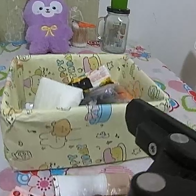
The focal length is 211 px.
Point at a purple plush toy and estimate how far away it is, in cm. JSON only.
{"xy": [47, 25], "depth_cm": 57.9}
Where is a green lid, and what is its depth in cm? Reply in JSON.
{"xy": [120, 1], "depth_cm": 56.5}
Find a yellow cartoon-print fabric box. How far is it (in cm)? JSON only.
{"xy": [68, 137], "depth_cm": 22.3}
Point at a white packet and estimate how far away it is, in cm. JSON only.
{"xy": [57, 94], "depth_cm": 27.9}
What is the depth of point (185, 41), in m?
0.817
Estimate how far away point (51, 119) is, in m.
0.204
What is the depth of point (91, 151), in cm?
24.3
